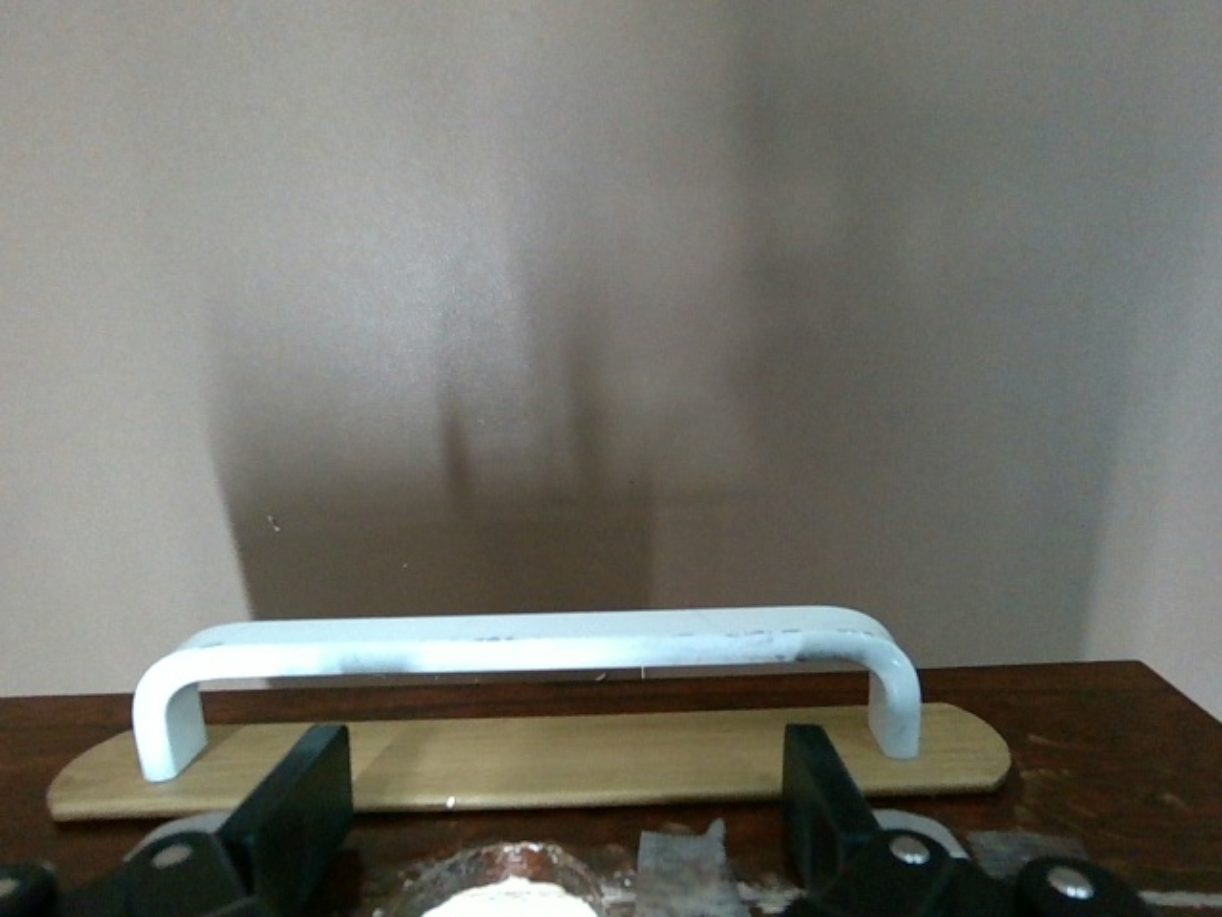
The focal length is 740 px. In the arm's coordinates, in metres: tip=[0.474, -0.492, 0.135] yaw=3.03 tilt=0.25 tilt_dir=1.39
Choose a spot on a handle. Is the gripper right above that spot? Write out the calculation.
Handle: pixel (516, 646)
Spot straight below the gripper: (570, 746)
Error right in the image ≈ -0.010 m
Error up in the image ≈ 0.026 m
Image right, in the arm's axes = (cos(yaw), sin(yaw)) = (cos(3.03), sin(3.03)) = (-0.994, 0.111)
Image up, in the arm's axes = (-sin(yaw), cos(yaw)) = (-0.111, -0.994)
Move = error right × image right + error up × image up = -0.010 × (-0.994, 0.111) + 0.026 × (-0.111, -0.994) = (0.007, -0.027) m
Target = tip + move = (0.474, -0.492) + (0.007, -0.027) = (0.481, -0.519) m
Length of the move = √(0.007² + (-0.027)²) = 0.028 m
Lined up (within 0.02 m)? 0.028 ≥ 0.02, so no
